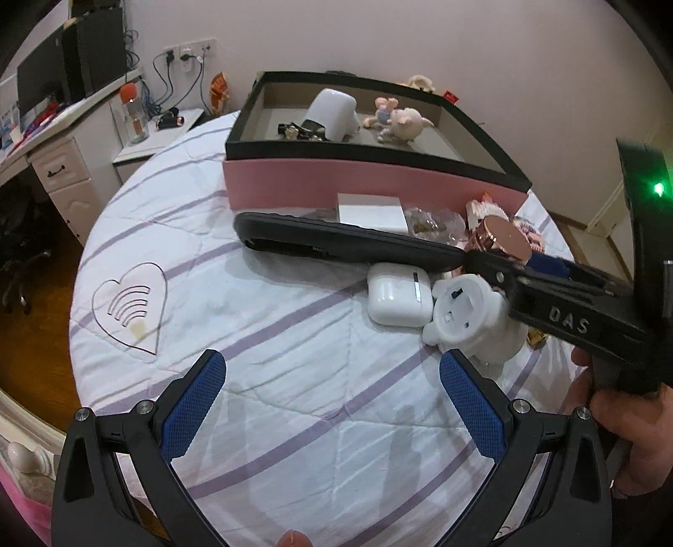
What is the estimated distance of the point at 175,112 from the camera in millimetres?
811

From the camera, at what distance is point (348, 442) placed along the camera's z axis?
111 millimetres

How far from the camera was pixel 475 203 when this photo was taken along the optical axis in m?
0.193

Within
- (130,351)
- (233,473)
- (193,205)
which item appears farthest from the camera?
(193,205)

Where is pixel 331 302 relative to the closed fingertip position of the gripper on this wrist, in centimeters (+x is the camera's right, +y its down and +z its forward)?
(0.1, -1.9, 2.5)

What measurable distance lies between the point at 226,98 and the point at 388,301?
1.092m

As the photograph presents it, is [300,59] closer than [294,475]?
No

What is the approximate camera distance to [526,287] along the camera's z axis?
9.4cm

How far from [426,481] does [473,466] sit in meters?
0.033

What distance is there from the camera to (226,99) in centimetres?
81.3

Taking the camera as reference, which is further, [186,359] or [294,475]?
[186,359]

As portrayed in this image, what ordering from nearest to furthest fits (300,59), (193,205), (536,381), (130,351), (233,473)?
(233,473) < (130,351) < (536,381) < (193,205) < (300,59)

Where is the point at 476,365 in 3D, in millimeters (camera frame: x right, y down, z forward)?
(94, 57, 141)

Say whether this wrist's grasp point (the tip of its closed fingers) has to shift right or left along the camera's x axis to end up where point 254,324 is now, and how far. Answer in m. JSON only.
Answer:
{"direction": "left", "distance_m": 0.042}

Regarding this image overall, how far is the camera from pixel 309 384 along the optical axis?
12.6 cm

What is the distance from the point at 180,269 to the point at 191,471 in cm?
12.4

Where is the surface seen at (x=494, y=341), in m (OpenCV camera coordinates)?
(0.090, 0.035, 0.118)

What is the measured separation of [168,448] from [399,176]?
0.206 m

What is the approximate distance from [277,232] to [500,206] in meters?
0.213

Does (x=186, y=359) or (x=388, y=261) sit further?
(x=388, y=261)

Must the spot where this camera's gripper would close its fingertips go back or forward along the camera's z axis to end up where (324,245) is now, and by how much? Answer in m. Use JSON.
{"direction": "forward", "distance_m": 0.020}

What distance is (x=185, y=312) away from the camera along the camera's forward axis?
0.448 ft

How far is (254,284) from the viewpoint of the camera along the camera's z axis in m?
0.155

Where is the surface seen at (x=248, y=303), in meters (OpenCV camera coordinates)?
(-0.048, 0.015, 0.147)

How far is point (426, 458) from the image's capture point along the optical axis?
0.108 meters

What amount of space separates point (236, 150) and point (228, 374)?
13.9 cm

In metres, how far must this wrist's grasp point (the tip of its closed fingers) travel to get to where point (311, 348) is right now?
0.013
